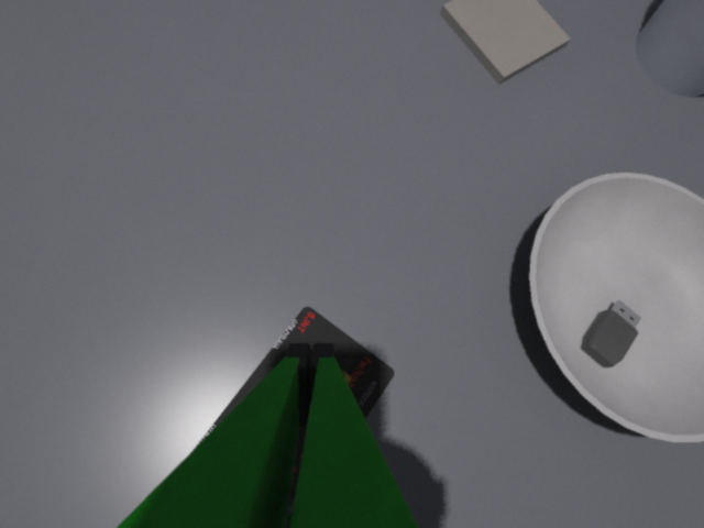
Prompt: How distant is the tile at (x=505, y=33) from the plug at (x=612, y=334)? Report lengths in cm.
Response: 18.9

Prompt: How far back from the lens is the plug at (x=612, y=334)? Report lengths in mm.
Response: 239

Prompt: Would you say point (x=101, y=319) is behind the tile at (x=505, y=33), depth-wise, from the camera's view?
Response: Nope

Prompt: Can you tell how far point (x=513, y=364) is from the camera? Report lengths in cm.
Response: 24.1

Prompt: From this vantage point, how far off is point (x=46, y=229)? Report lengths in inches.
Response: 8.8

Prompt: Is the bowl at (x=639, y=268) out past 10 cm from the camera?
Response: Yep

